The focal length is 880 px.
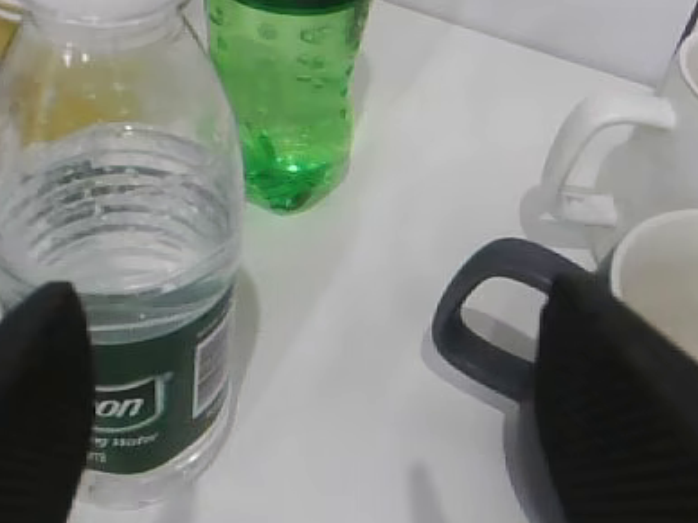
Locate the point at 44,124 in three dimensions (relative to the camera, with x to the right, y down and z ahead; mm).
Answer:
(-57, -26, 164)

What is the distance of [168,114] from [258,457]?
0.415 ft

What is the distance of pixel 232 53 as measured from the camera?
28.8 cm

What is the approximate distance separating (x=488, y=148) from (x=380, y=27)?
0.10 metres

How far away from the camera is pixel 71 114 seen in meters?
0.16

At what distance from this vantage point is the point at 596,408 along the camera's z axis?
105 millimetres

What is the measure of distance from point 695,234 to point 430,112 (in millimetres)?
169

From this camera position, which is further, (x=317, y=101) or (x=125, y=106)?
(x=317, y=101)

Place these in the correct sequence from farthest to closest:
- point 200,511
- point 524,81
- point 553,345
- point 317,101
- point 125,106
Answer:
point 524,81
point 317,101
point 200,511
point 125,106
point 553,345

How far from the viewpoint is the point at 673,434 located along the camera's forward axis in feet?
0.28

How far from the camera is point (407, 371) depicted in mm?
291

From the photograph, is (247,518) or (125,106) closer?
(125,106)

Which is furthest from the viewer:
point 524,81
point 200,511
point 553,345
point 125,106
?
point 524,81

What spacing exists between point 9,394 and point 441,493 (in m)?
0.19

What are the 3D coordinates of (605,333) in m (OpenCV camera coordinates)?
(0.029, 0.008, 0.103)

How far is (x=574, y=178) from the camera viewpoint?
0.35m

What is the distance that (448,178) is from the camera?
36.1cm

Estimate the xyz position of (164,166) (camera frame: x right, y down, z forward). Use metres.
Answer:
(-0.037, -0.019, 0.173)

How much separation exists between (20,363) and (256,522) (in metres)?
0.17

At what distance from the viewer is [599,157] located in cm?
35.4

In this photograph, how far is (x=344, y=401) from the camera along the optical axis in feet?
0.92

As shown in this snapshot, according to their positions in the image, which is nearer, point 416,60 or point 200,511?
point 200,511

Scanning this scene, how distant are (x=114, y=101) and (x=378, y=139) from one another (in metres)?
0.22
